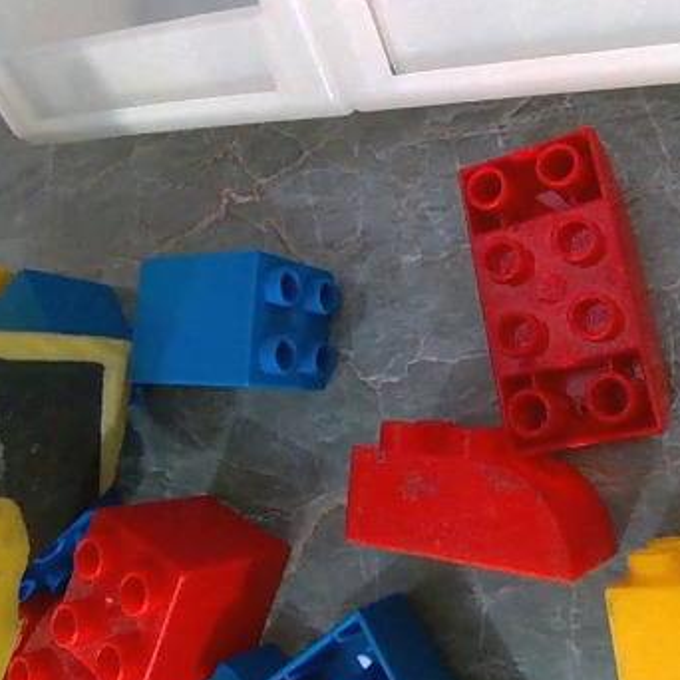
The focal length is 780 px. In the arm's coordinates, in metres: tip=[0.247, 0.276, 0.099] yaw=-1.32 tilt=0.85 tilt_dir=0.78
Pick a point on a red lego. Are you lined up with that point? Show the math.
Red lego: at (444, 492)
Where the gripper would land if lowered straight down: (578, 505)
Gap right in the image ~ -0.024 m
Gap up in the image ~ 0.002 m
Image right, in the arm's axes = (cos(yaw), sin(yaw)) = (cos(-1.32), sin(-1.32)) = (0.248, -0.969)
Image up, in the arm's axes = (-sin(yaw), cos(yaw)) = (0.969, 0.248)
Move = gap right * image right + gap up * image up = -0.024 * (0.248, -0.969) + 0.002 * (0.969, 0.248) = (-0.004, 0.024) m
Goal = tip + move = (0.247, 0.276) + (-0.004, 0.024) = (0.243, 0.300) m
Distance to move = sqrt((-0.004)**2 + 0.024**2) = 0.024 m
Lined up (within 0.02 m)? 0.024 >= 0.02, so no
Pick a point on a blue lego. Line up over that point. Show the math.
Blue lego: at (233, 321)
Where the gripper would land if lowered straight down: (578, 505)
Gap right in the image ~ -0.078 m
Gap up in the image ~ 0.039 m
Image right, in the arm's axes = (cos(yaw), sin(yaw)) = (cos(-1.32), sin(-1.32)) = (0.248, -0.969)
Image up, in the arm's axes = (-sin(yaw), cos(yaw)) = (0.969, 0.248)
Move = gap right * image right + gap up * image up = -0.078 * (0.248, -0.969) + 0.039 * (0.969, 0.248) = (0.018, 0.085) m
Goal = tip + move = (0.247, 0.276) + (0.018, 0.085) = (0.265, 0.361) m
Distance to move = sqrt(0.018**2 + 0.085**2) = 0.087 m
Lined up already (within 0.02 m)? 0.087 >= 0.02, so no
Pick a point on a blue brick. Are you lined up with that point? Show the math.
Blue brick: at (38, 301)
Where the gripper would land if lowered straight down: (578, 505)
Gap right in the image ~ -0.151 m
Gap up in the image ~ 0.050 m
Image right, in the arm's axes = (cos(yaw), sin(yaw)) = (cos(-1.32), sin(-1.32)) = (0.248, -0.969)
Image up, in the arm's axes = (-sin(yaw), cos(yaw)) = (0.969, 0.248)
Move = gap right * image right + gap up * image up = -0.151 * (0.248, -0.969) + 0.050 * (0.969, 0.248) = (0.011, 0.159) m
Goal = tip + move = (0.247, 0.276) + (0.011, 0.159) = (0.258, 0.435) m
Distance to move = sqrt(0.011**2 + 0.159**2) = 0.159 m
Lined up (within 0.02 m)? 0.159 >= 0.02, so no
